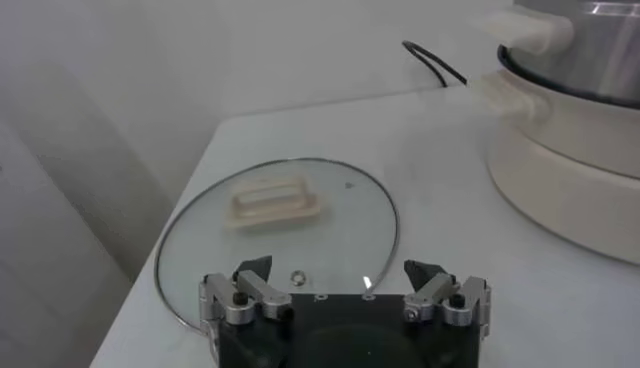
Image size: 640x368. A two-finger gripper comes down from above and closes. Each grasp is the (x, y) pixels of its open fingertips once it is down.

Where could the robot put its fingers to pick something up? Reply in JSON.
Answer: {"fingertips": [[281, 288], [317, 277]]}

